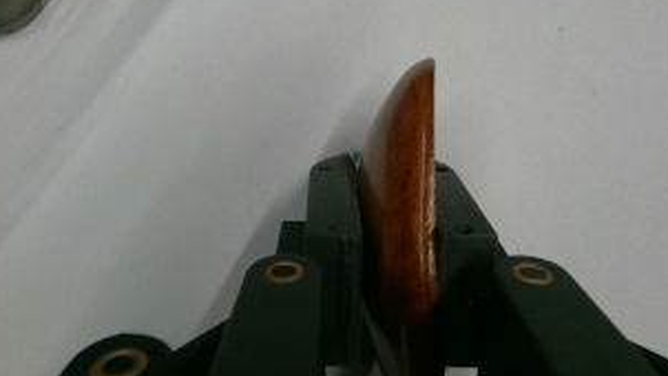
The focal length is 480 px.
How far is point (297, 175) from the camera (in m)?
0.121
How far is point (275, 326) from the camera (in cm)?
6.0
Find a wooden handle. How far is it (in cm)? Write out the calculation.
Location: (397, 171)
Endpoints: (372, 248), (434, 245)
Size in the image = sqrt((434 - 372)^2 + (248 - 245)^2) = 62 px
True size ≈ 1.0 cm
Distance from the camera = focal length * true size / size in the image = 480 * 1.0 / 62 = 7.7 cm
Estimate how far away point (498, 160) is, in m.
0.124
